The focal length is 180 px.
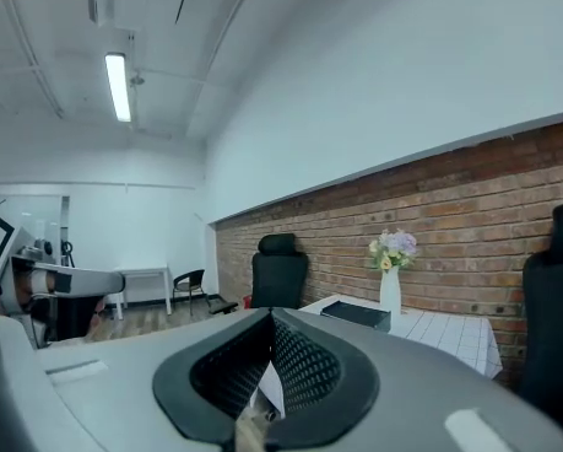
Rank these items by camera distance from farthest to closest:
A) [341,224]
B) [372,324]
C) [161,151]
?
[161,151]
[341,224]
[372,324]

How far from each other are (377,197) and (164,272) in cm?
306.1

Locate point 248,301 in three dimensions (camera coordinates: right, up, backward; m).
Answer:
(-0.307, -0.717, -1.664)

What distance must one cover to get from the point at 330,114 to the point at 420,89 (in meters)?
0.495

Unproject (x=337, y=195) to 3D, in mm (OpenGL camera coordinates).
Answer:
(348, 183, -1107)

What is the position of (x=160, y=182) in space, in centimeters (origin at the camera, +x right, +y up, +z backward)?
(-223.9, 79.9, -295.9)

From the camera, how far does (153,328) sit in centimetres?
187.8

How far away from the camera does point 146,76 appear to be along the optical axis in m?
1.624

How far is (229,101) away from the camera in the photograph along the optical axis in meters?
2.313

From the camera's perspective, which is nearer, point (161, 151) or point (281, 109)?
point (281, 109)

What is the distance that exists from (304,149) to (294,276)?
88.1 centimetres

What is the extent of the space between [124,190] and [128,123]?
1232mm

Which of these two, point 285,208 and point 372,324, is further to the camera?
point 285,208

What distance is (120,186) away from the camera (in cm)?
256.9

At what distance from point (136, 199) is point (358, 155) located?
3499 millimetres

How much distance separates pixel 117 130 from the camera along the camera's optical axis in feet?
8.204

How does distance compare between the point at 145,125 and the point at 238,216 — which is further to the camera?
the point at 145,125

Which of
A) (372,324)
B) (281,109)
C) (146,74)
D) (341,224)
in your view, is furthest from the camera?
(146,74)

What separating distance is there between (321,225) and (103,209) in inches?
139.47

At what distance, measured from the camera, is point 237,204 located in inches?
79.97

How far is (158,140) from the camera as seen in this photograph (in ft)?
9.704

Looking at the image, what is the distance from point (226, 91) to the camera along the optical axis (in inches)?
84.39

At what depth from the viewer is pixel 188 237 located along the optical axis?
3.165 m
